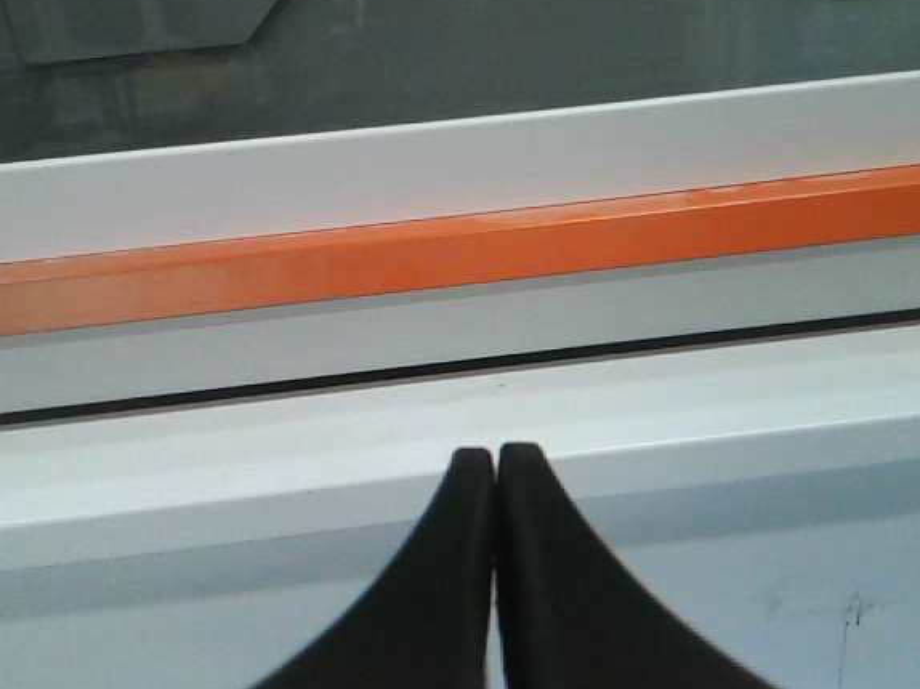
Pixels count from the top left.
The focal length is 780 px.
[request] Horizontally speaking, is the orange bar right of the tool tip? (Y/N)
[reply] N
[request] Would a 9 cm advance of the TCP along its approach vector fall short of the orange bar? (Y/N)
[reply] Y
